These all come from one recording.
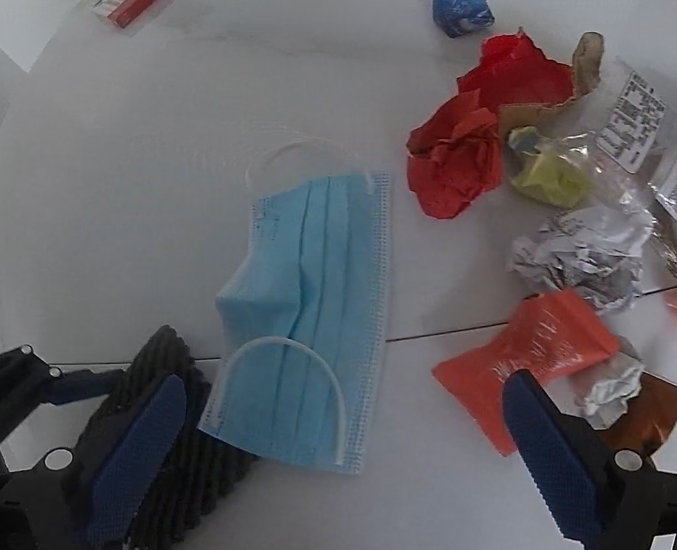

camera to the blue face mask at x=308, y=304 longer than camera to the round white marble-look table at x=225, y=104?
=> No.
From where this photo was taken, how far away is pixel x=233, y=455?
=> ~198 millimeters.
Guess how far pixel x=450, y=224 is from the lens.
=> ~217 millimeters.
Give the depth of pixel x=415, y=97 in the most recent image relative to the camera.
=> ~249 millimeters.
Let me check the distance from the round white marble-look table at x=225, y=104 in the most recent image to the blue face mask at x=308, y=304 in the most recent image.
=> ~190 millimeters.
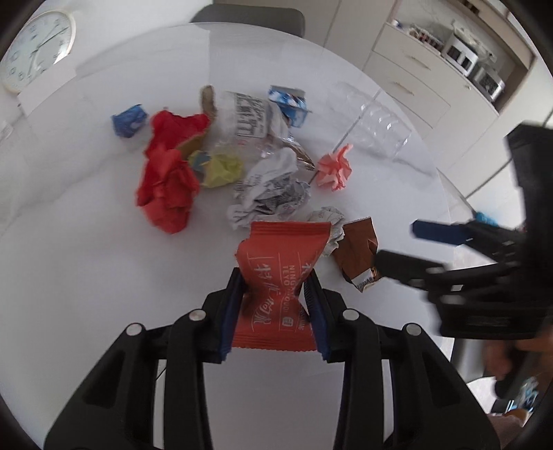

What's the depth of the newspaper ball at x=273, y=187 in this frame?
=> ~150 millimeters.
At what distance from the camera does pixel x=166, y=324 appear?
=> ~136 millimeters.
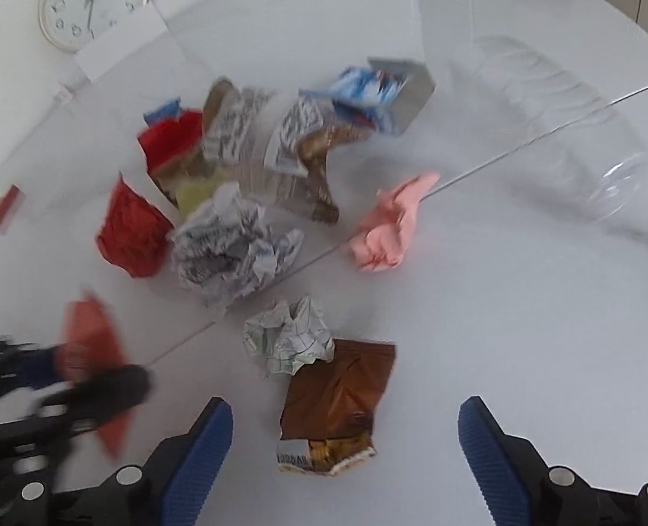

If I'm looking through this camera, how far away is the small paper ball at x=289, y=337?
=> ~162 millimeters.
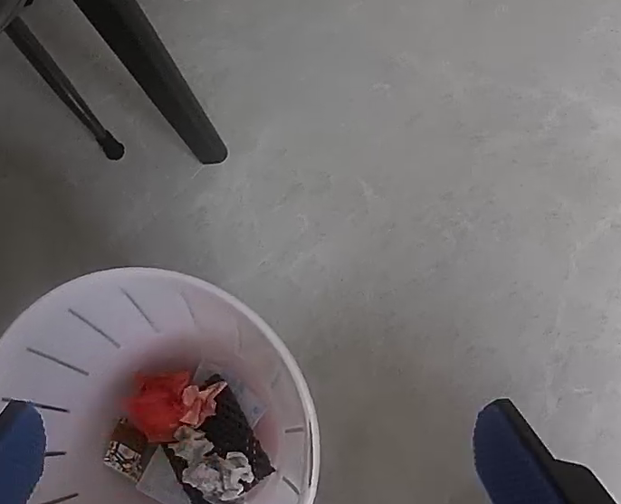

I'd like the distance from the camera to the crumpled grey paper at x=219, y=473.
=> ~505 millimeters.
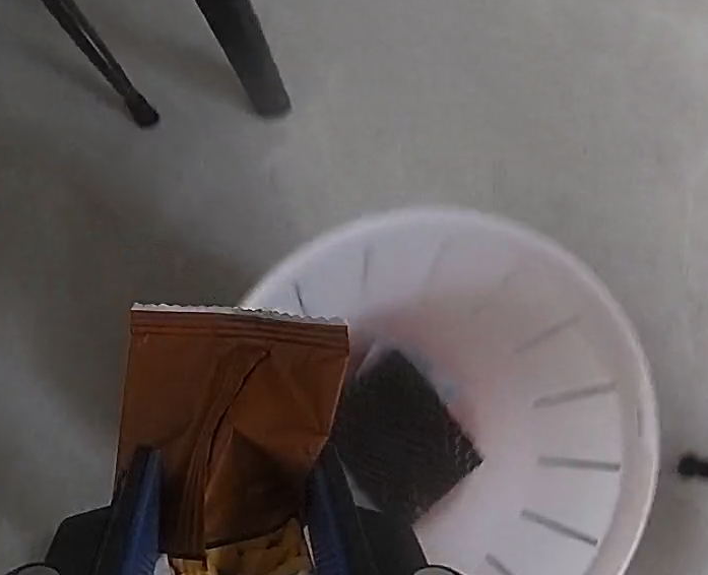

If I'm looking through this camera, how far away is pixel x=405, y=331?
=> ~497 millimeters.
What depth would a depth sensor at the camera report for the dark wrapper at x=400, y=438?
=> ~509 millimeters.
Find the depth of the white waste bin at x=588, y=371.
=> ~354 millimeters.
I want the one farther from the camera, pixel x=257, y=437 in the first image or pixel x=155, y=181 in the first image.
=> Pixel x=155, y=181 in the first image.
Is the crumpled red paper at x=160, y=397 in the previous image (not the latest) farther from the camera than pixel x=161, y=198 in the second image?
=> Yes.
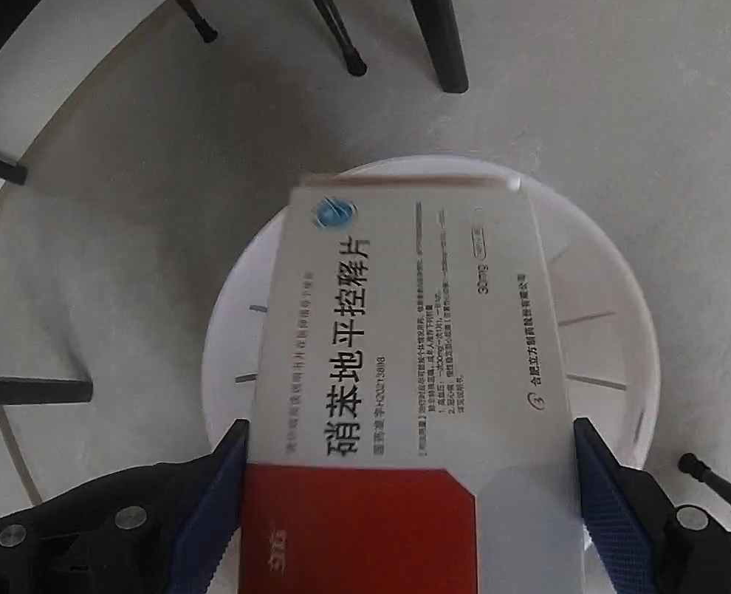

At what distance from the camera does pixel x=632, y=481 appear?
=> ~83 millimeters.
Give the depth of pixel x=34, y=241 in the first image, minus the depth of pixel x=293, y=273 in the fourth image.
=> -612 millimeters.
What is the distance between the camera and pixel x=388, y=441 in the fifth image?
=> ~509 millimeters.
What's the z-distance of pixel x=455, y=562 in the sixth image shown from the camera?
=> ~97 millimeters.
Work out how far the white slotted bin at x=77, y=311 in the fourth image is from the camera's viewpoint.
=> ~398 millimeters.
